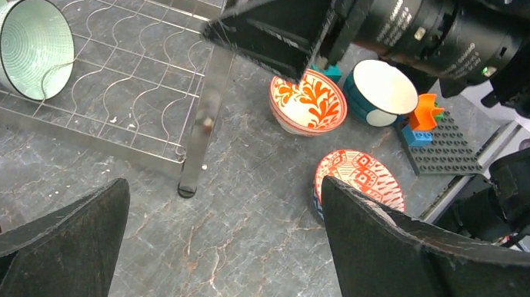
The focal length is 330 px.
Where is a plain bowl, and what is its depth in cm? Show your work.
Pixel: (27, 38)
Edge pixels: (17, 0), (42, 99)
Size in the image = sqrt((42 - 17)^2 + (99 - 0)^2) = 102 px
Physical size ≈ 10.9 cm
Depth = focal length * physical size / size in the image = 330 * 10.9 / 102 = 35.3 cm
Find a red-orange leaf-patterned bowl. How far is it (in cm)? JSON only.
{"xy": [308, 104], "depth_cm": 51.4}
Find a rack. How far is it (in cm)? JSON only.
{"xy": [135, 107], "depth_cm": 46.3}
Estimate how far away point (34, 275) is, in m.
0.075
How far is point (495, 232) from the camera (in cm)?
42.5
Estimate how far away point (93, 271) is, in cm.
10.8
